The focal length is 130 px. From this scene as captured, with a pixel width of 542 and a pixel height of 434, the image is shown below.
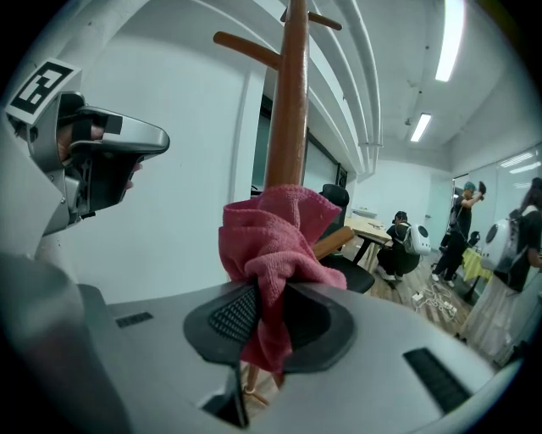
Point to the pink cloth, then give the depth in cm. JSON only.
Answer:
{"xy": [273, 232], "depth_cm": 10.3}

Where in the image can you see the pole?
(292, 109)

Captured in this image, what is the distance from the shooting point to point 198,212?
0.465 m

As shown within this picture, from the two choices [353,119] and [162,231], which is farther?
[353,119]

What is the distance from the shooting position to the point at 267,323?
0.293 ft

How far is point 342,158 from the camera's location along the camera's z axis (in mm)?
2192

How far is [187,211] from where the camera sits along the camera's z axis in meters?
0.432

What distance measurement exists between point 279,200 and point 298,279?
0.068m

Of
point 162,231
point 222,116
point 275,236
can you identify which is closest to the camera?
point 275,236

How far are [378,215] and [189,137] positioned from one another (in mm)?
4474

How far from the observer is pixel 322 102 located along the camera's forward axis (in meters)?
0.993

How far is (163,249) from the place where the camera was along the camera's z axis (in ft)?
1.257

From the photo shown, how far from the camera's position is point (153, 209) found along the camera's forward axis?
0.338m

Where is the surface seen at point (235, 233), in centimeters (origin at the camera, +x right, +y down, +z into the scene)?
(-3.0, 1.5, 10.9)

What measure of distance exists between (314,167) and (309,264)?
1941 mm

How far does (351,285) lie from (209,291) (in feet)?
3.303

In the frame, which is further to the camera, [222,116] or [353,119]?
[353,119]

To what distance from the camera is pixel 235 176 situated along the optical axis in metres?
0.520

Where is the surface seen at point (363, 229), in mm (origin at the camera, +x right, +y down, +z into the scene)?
(960, 139, 1144)
